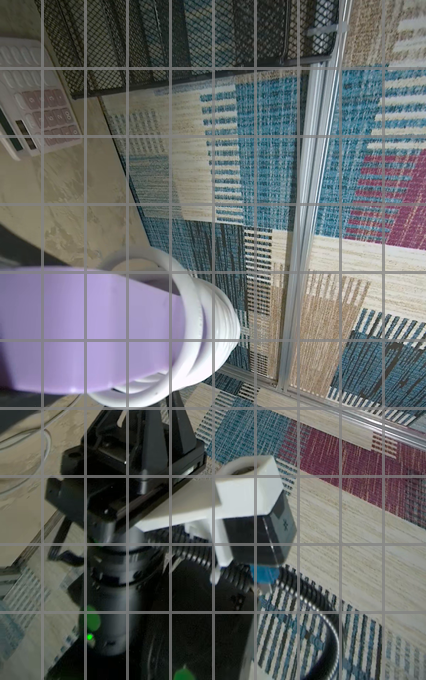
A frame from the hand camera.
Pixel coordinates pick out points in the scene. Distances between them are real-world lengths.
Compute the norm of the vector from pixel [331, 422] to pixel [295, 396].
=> Approximately 12.5 cm.
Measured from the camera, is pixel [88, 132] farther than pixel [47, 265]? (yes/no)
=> Yes.
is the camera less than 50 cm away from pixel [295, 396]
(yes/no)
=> No.
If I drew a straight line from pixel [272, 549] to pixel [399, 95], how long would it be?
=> Approximately 43.8 cm.
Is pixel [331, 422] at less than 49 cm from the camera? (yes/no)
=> No.
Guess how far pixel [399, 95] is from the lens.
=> Approximately 26.6 cm.
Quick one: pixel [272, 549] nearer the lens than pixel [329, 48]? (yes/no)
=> Yes.
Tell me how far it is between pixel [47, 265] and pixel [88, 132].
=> Approximately 51.1 cm.
